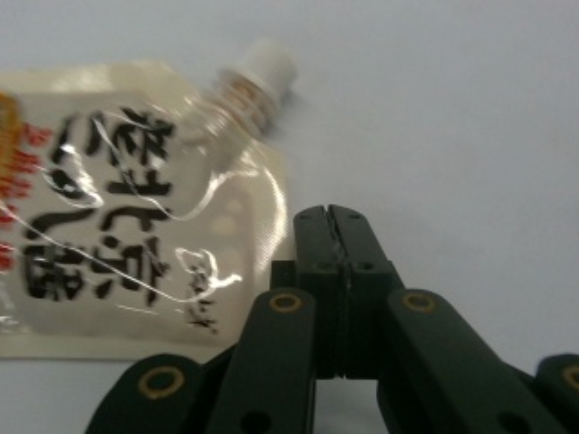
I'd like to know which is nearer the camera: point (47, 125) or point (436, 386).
point (436, 386)
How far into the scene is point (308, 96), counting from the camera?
13.7 centimeters
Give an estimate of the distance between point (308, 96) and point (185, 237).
6.6 centimeters
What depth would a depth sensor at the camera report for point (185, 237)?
10.8 centimeters
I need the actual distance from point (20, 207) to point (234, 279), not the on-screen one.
6.0 centimeters
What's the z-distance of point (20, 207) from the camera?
10.4 centimeters
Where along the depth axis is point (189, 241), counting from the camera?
10.8 centimeters
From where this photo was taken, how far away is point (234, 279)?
10.5 centimeters
